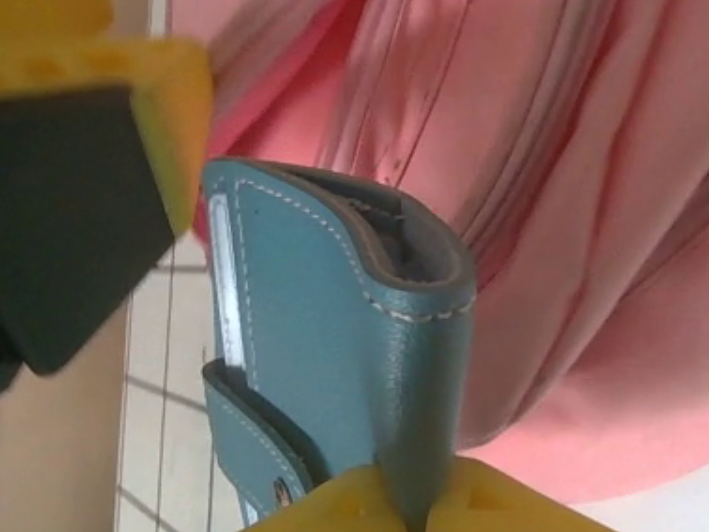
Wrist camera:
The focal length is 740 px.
> If I drew a straight line from the surface at (256,375) to the surface at (139,459), how long would it be?
A. 987mm
B. 571mm
C. 1704mm
B. 571mm
> Work out how far the teal-blue leather case at (347,323) is from the camera's viewpoint.
A. 34mm
B. 93mm
C. 56mm
B. 93mm
> Compute the depth of the surface at (145,501) in camera coordinates.
A. 633mm
B. 2042mm
C. 1137mm
A. 633mm
> From the camera, how far is the surface at (139,459)?
A. 653mm
B. 360mm
A. 653mm
> Quick check: how far is the surface at (145,501) from the teal-blue leather case at (347,323)?
A. 598mm
B. 1118mm
A. 598mm
> camera to the surface at (475,59) distance pls
A. 174mm
B. 84mm
A. 174mm
> Work out how far the surface at (62,253) is from the camera's viewpoint.
A. 582mm
B. 131mm
C. 1229mm
D. 276mm
B. 131mm
> Could you tell me how far apart the surface at (62,253) and the surface at (475,59) really are?
A. 26mm
B. 51mm
C. 102mm
D. 204mm
C. 102mm
